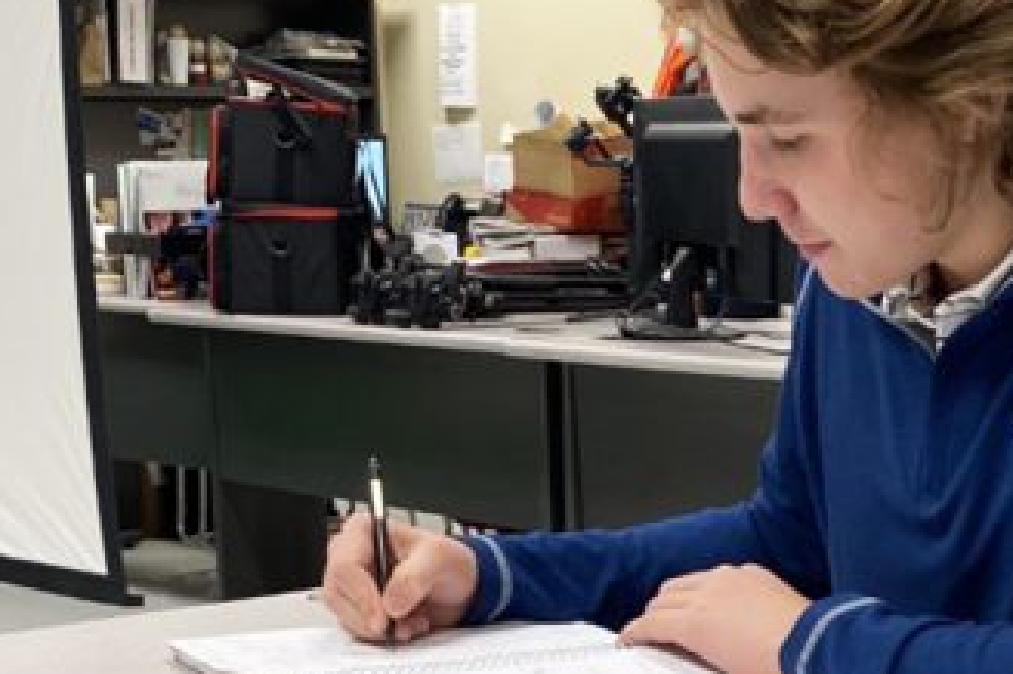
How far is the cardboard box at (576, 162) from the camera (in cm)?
434.4
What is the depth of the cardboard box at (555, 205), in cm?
427.7
